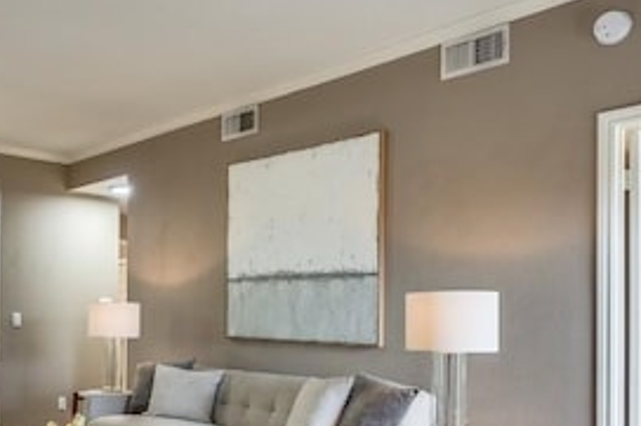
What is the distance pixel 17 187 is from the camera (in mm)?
6261

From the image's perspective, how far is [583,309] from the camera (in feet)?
12.0

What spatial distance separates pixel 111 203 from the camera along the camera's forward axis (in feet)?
23.5

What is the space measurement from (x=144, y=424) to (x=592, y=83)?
302cm

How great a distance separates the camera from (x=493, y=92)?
4071 mm

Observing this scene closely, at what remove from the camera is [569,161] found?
380 centimetres

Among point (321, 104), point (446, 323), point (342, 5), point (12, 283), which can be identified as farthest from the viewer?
point (12, 283)

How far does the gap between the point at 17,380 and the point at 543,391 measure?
452 centimetres

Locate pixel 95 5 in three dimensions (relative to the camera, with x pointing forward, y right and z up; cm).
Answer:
(353, -115, 105)

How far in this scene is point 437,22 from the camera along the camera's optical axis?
4.14m

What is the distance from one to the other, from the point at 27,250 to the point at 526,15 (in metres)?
4.56

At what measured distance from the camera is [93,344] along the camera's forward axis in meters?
6.73

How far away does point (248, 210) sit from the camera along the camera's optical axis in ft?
16.6

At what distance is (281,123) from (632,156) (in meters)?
2.16

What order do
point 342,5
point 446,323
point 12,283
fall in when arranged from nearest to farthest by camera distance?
point 446,323 → point 342,5 → point 12,283

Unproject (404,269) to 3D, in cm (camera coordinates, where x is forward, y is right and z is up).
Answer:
(424, 44, -34)

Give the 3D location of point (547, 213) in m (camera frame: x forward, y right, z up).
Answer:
(3.82, 1.06, -0.03)

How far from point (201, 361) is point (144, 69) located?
222cm

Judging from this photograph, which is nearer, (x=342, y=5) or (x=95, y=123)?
(x=342, y=5)

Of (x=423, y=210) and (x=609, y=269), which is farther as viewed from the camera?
(x=423, y=210)

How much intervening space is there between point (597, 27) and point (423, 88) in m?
0.91

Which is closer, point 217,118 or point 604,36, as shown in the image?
point 604,36

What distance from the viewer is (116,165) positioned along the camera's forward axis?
619 centimetres
